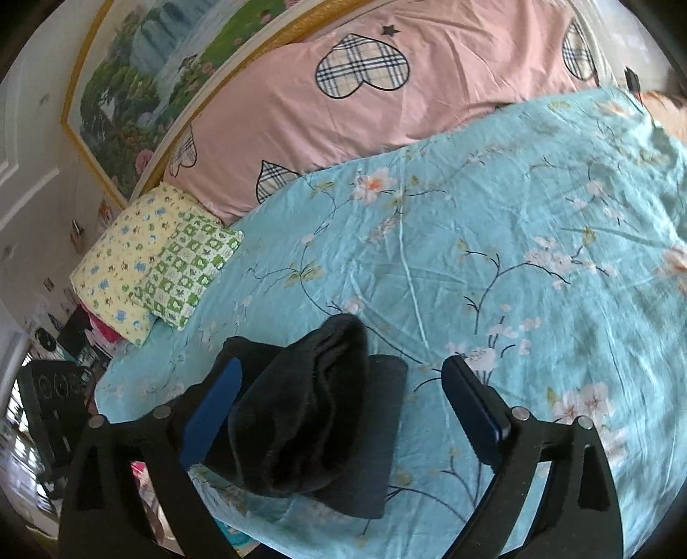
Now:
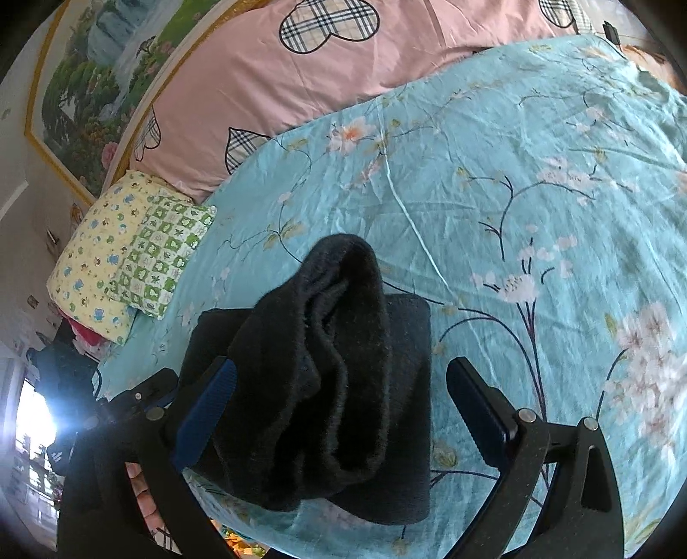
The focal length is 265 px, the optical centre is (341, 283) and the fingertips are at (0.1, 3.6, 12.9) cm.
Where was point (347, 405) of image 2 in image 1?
[332, 429]
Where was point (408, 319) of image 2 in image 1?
[387, 375]
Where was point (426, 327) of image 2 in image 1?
[401, 381]
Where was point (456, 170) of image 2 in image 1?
[457, 242]
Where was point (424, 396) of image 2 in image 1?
[393, 432]
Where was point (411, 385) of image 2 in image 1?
[382, 422]
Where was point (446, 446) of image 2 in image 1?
[404, 470]
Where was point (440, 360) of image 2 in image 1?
[411, 407]
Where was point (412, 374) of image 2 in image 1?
[384, 415]
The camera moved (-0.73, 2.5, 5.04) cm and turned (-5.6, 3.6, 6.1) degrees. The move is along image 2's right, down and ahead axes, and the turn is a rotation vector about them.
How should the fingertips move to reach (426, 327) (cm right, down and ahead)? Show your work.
Same point in image 1: (401, 381)
Lens distortion: small
Corrected for the turn = (401, 381) rotated by (5.6, -3.6, -6.1) degrees = (391, 346)
Shift in x = 391 - 426 = -35 px
Pixels from centre = 391 - 341 = 50 px
Depth = (focal length × move right - pixels from centre × move ahead) / shift = (265 × (-0.73) - 50 × 5.04) / (-35) = (-193.45 - 252) / (-35) = -445.45 / (-35) = 12.7 cm
Right of the camera ≈ 4.3 cm
Down from the camera ≈ 2.2 cm
Offset = (right, down, depth) - fingertips = (4.3, 2.2, 12.7) - (0.1, 3.6, 12.9) = (4.2, -1.4, -0.2) cm
Would the fingertips close on that exact spot? maybe
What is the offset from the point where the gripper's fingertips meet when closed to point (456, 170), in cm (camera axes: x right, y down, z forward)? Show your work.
Same point in image 1: (457, 242)
Lens distortion: too large to triangulate
Depth by eye ≈ 22.5 cm
Right of the camera ≈ 11.3 cm
Down from the camera ≈ -11.0 cm
Offset = (right, down, depth) - fingertips = (11.3, -11.0, 22.5) - (0.1, 3.6, 12.9) = (11.2, -14.6, 9.6) cm
Would the fingertips close on that exact spot? no
